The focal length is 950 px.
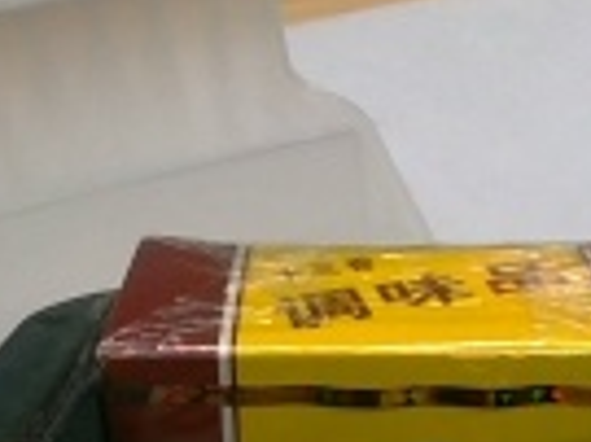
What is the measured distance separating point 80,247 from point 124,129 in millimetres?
37

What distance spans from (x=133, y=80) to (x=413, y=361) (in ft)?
0.611

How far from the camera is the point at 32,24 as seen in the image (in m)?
0.234

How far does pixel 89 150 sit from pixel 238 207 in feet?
0.147

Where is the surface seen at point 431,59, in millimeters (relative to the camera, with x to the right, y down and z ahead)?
(50, -59, 358)

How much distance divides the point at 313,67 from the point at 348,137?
4.94 inches

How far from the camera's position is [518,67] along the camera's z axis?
351mm

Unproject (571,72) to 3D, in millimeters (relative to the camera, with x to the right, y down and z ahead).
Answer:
(100, -53, 348)

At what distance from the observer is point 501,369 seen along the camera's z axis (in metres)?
0.076

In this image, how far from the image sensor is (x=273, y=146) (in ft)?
0.774

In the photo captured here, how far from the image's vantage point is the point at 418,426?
3.10 inches

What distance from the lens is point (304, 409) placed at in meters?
0.079

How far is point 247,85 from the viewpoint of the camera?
10.21 inches

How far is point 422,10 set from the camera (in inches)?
15.00

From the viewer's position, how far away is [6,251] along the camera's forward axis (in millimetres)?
233

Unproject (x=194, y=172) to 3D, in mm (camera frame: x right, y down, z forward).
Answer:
(-24, -11, 234)
